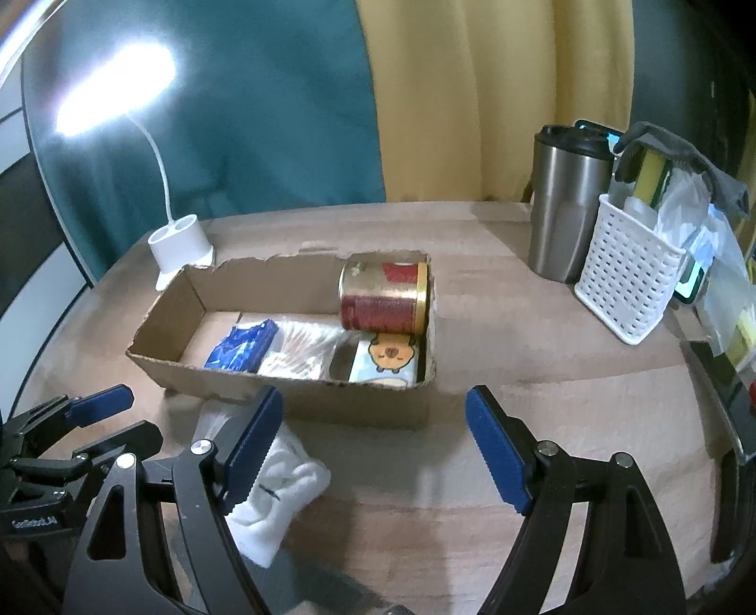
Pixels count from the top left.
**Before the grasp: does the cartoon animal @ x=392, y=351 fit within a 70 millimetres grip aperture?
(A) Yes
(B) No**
A

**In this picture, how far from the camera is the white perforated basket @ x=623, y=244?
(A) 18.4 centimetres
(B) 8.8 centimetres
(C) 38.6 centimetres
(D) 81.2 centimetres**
A

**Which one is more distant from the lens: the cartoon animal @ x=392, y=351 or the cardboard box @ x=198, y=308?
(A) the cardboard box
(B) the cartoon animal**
A

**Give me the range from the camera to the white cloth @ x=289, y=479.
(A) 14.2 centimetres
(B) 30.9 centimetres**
A

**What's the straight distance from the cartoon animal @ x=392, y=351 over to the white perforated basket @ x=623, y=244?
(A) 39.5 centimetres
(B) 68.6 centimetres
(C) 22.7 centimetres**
C

